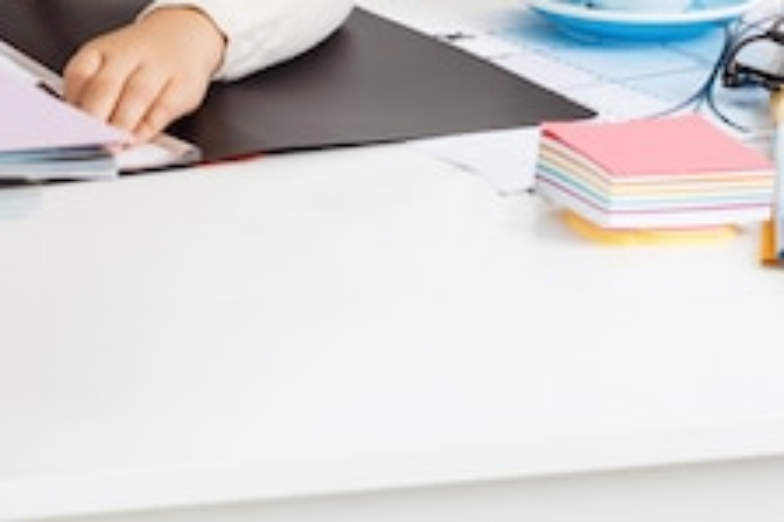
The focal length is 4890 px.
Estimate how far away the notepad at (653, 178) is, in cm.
227.9
